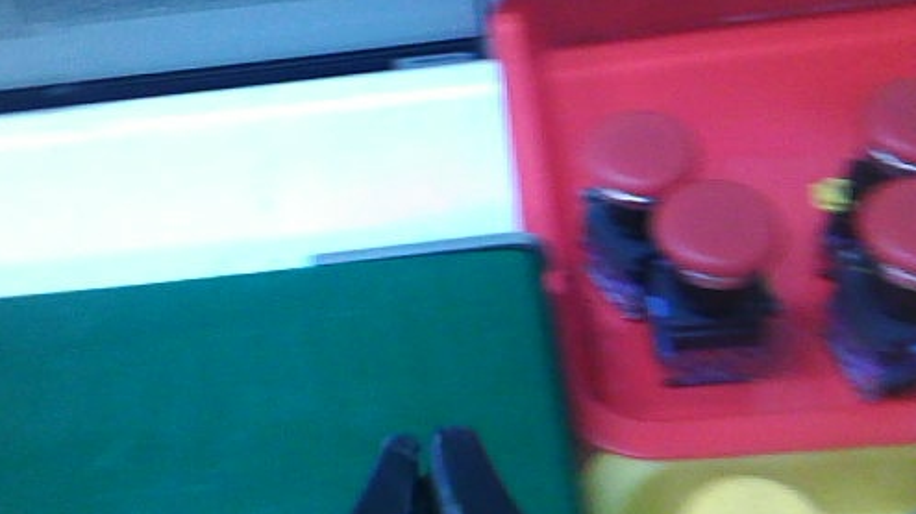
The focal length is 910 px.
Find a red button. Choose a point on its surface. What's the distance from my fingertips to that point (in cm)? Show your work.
Where the fingertips would meet: pixel (444, 505), depth ≈ 11.7 cm
Red button: pixel (717, 230), depth ≈ 28.4 cm
Forward = object depth − fingertip depth = 28.4 − 11.7 = 16.7 cm
Right of the fingertips ≈ 8.9 cm
Down from the fingertips ≈ -4.0 cm
Straight-line distance = √(forward² + right² + down²) = √(16.7² + 8.9² + (-4.0)²) = 19.3 cm
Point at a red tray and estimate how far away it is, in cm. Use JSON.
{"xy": [763, 45], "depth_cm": 44.0}
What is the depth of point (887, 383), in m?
0.309
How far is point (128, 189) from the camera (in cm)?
44.2
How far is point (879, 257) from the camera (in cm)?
27.7
